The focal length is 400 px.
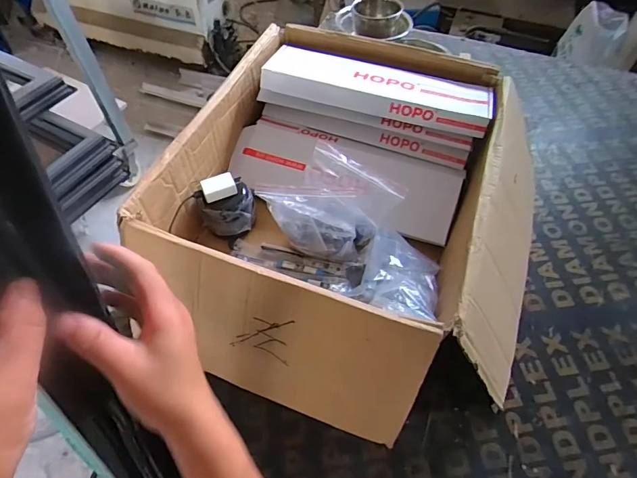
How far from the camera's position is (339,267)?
0.680 metres

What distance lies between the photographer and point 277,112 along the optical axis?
810 millimetres

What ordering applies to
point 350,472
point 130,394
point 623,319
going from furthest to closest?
point 623,319 → point 350,472 → point 130,394

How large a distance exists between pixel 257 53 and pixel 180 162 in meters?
0.294

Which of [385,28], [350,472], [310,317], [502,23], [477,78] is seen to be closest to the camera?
[310,317]

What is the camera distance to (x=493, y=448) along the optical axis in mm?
546

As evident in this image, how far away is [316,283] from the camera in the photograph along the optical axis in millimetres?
654

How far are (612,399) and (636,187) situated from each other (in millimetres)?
489

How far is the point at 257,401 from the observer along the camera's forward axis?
0.583m

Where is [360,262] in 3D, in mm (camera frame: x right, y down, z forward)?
(72, 40, 686)

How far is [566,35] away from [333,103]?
180.6 cm

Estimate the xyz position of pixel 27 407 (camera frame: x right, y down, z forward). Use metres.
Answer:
(-0.161, 0.093, 0.221)

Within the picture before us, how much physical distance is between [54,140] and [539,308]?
1.814 m

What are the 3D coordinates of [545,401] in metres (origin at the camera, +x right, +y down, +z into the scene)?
(0.331, 0.237, 0.582)

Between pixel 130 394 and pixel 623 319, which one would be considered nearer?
pixel 130 394

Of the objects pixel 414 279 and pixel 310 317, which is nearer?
pixel 310 317

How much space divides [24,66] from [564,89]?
1858mm

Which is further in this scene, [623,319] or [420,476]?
[623,319]

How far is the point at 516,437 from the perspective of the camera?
55.6 cm

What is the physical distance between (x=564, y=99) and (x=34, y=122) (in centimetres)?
181.3

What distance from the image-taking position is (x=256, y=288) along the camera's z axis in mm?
487

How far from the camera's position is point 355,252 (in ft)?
2.249

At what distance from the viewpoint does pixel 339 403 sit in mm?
528
